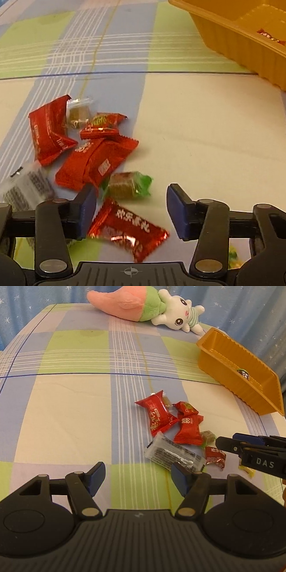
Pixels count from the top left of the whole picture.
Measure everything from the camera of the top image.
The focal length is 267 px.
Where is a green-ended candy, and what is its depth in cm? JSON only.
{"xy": [129, 184], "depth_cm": 19.6}
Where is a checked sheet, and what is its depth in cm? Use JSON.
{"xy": [220, 149], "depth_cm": 22.0}
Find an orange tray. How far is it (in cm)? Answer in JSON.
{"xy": [220, 17], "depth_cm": 22.8}
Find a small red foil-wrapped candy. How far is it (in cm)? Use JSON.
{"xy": [127, 229], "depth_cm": 18.0}
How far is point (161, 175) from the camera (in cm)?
21.7
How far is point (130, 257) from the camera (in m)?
0.178
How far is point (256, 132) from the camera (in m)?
0.221
